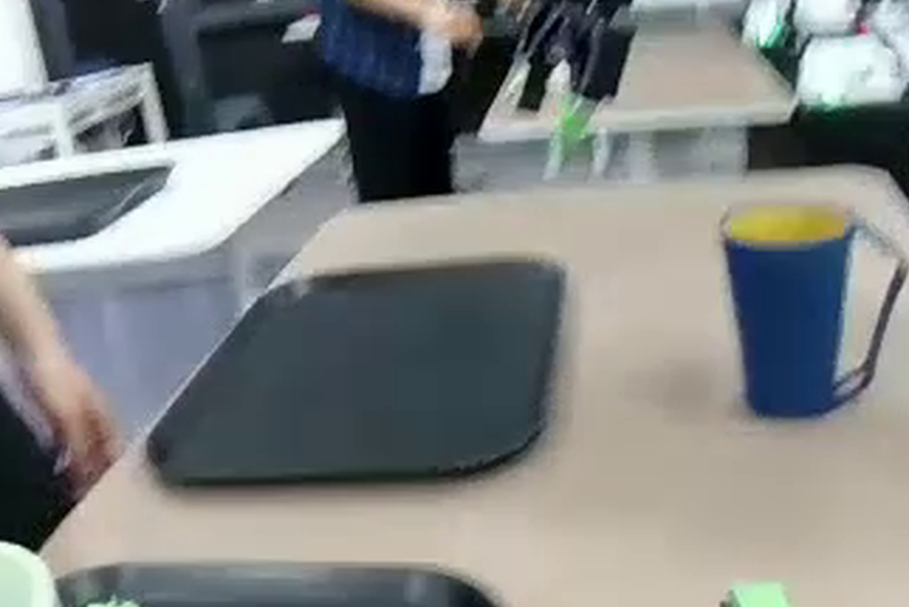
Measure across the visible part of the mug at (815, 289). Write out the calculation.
Physical span ≈ 12.2 cm
Edge pixels: (815, 207), (815, 416)
Span in the image = 416 - 207 = 209 px
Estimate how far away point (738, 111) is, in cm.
178.1
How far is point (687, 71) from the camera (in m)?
2.156
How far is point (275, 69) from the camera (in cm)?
471.5
